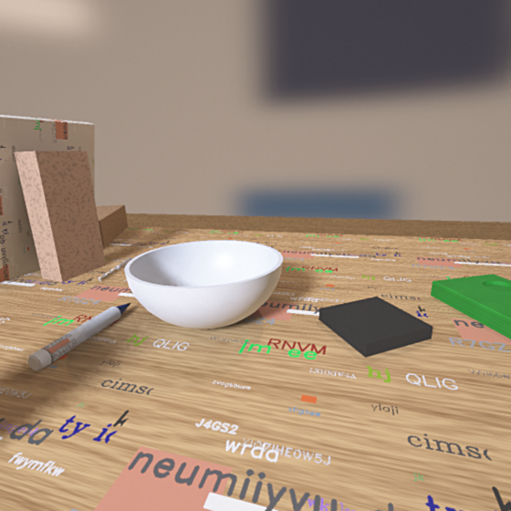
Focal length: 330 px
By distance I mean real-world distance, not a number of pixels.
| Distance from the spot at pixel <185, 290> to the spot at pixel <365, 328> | 0.12 meters |
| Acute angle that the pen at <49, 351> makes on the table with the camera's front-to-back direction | 19 deg |
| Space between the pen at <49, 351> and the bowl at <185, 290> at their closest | 0.02 meters |
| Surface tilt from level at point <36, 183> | 90 deg |
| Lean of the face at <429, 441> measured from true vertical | 90 deg |
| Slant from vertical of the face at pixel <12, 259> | 13 deg |
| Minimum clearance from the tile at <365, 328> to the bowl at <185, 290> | 0.04 meters |
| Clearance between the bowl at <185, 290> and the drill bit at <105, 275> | 0.09 meters |
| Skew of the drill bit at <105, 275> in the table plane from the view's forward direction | 7 deg |
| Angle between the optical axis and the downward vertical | 73 deg |
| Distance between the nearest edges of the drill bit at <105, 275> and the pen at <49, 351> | 0.08 meters |
